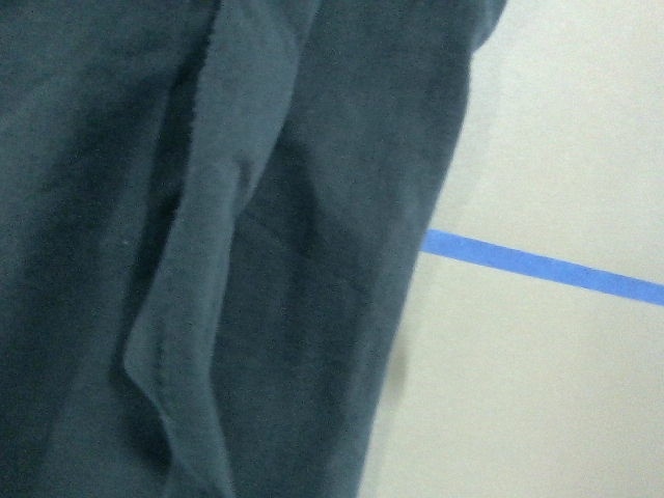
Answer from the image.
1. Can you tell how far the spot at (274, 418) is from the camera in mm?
168 mm or so.
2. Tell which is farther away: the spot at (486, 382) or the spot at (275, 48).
It's the spot at (486, 382).
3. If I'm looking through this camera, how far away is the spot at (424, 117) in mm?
It's 183 mm away.
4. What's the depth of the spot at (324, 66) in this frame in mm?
Maybe 171 mm.
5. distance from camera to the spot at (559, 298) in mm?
The camera is 225 mm from the spot at (559, 298).
